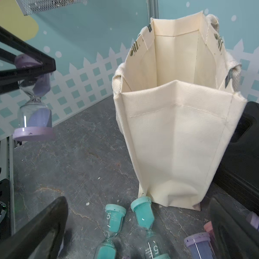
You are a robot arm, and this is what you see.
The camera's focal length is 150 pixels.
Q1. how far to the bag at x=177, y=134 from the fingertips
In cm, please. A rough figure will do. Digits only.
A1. 11

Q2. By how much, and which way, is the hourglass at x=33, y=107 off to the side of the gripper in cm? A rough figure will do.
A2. left: 14

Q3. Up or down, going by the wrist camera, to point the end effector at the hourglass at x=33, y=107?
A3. up

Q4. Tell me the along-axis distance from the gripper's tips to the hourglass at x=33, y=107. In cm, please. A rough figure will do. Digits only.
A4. 11

